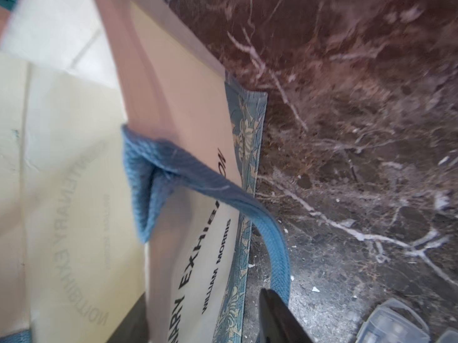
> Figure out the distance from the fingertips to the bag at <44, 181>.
191 mm
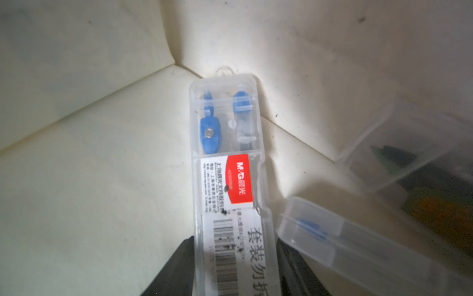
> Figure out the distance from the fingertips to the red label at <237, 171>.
42 mm
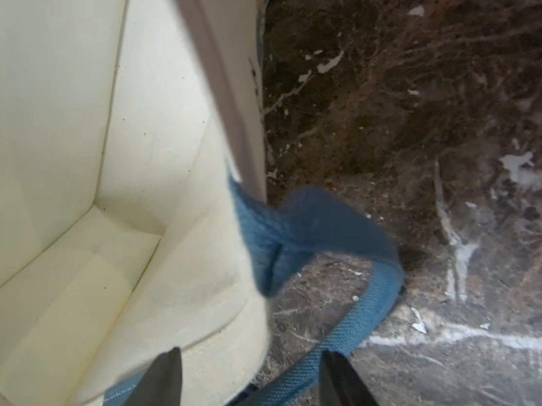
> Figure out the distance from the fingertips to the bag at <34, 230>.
256 mm
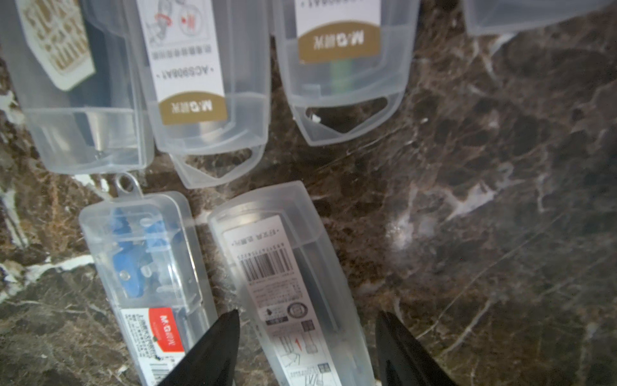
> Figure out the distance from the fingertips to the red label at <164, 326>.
68 mm
